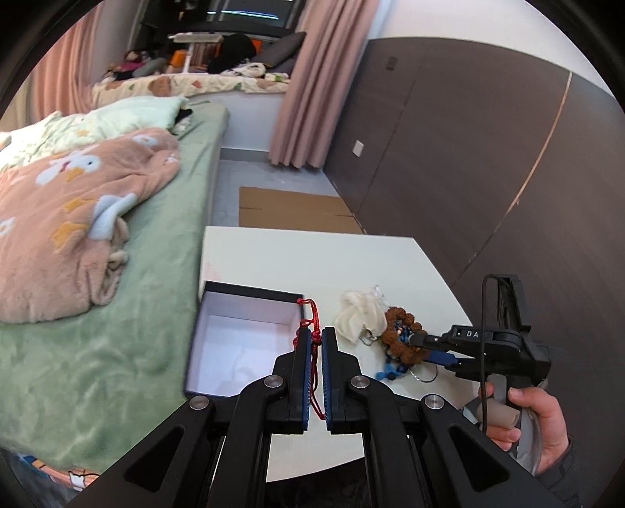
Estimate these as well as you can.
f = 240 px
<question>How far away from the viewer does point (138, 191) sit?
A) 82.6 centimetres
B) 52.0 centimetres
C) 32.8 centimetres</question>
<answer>C) 32.8 centimetres</answer>
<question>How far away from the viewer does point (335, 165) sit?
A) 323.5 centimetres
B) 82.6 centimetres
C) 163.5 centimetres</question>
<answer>C) 163.5 centimetres</answer>
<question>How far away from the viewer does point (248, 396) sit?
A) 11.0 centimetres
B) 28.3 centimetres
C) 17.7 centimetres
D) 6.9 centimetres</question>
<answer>D) 6.9 centimetres</answer>
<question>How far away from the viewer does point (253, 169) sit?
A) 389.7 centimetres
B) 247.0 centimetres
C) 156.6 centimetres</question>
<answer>C) 156.6 centimetres</answer>
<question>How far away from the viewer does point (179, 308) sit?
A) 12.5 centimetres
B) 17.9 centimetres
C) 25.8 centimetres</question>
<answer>C) 25.8 centimetres</answer>
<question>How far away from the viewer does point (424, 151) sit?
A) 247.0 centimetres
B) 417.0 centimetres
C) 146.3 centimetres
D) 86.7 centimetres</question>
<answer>D) 86.7 centimetres</answer>
